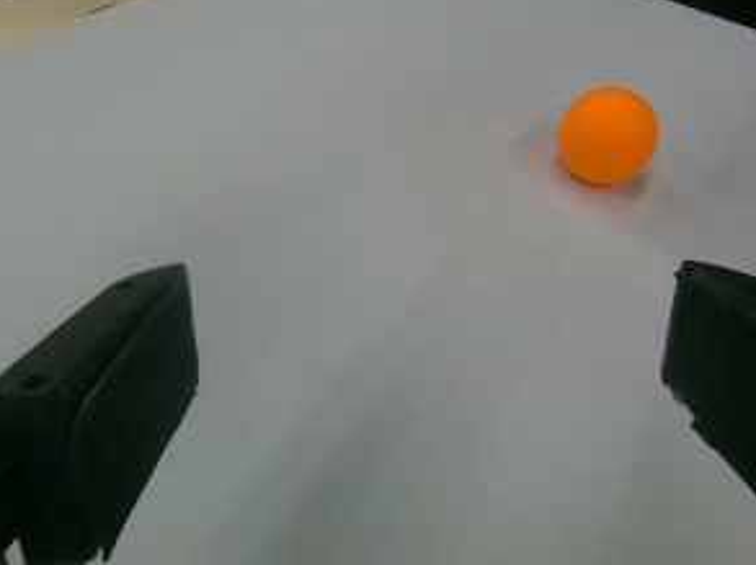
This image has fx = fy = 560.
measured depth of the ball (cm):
22.2
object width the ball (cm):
4.0
